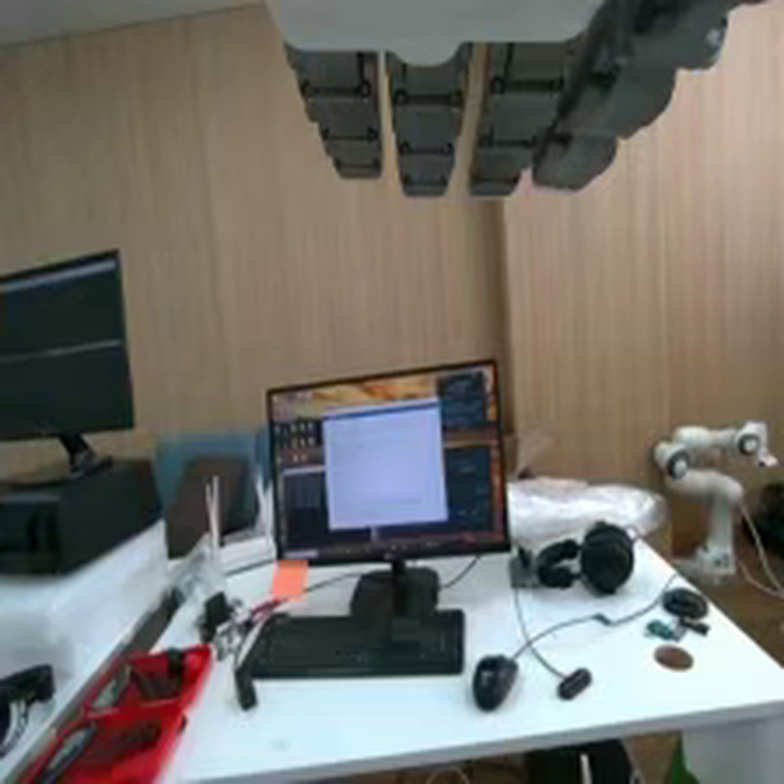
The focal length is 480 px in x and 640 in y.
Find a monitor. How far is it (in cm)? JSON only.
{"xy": [400, 467], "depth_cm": 107.4}
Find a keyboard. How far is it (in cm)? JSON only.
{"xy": [341, 645], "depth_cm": 94.9}
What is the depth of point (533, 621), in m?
0.960
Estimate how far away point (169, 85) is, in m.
2.547
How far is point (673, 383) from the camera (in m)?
2.491
